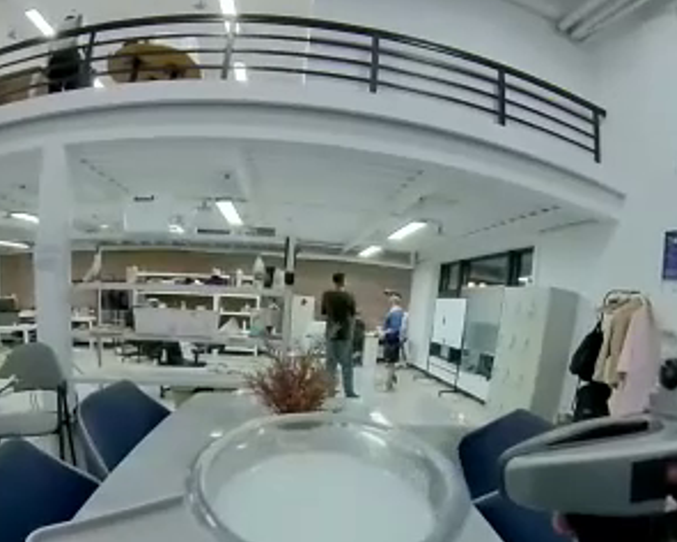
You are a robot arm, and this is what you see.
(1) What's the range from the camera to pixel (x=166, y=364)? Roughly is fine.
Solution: Roughly 389 cm.
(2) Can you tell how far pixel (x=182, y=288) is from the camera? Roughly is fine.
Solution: Roughly 275 cm.
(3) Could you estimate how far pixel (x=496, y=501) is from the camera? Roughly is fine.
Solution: About 53 cm from the camera.
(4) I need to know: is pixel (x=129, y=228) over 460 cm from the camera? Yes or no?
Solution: no
